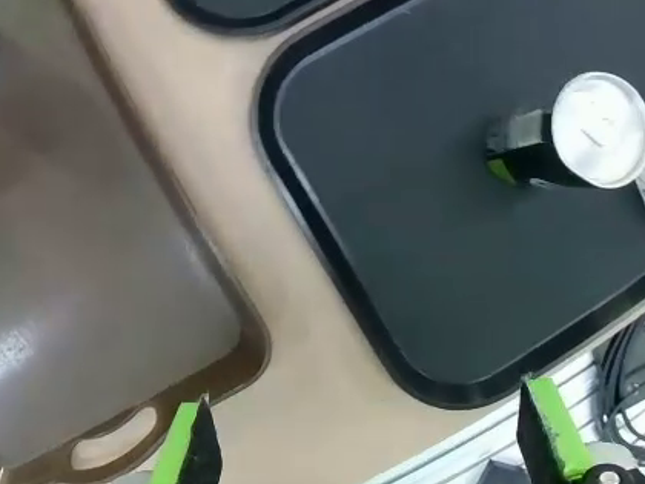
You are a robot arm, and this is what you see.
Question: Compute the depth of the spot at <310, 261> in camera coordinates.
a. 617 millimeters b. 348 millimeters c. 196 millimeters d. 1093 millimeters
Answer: b. 348 millimeters

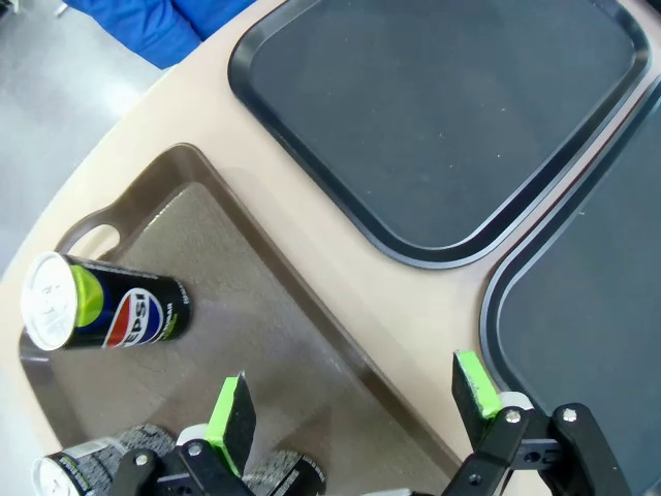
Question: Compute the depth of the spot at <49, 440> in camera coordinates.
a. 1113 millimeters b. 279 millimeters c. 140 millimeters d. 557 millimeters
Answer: b. 279 millimeters

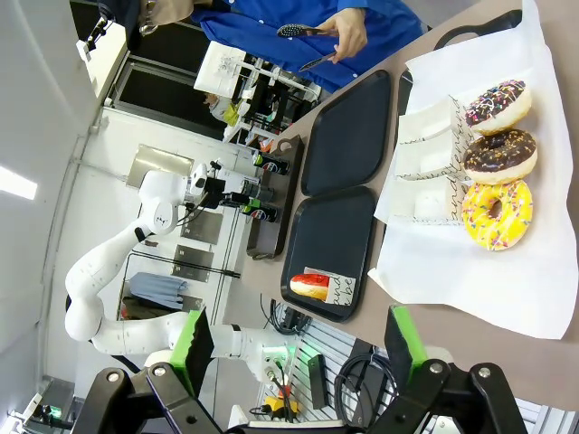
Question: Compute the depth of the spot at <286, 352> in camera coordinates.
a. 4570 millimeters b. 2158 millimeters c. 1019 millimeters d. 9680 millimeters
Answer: c. 1019 millimeters

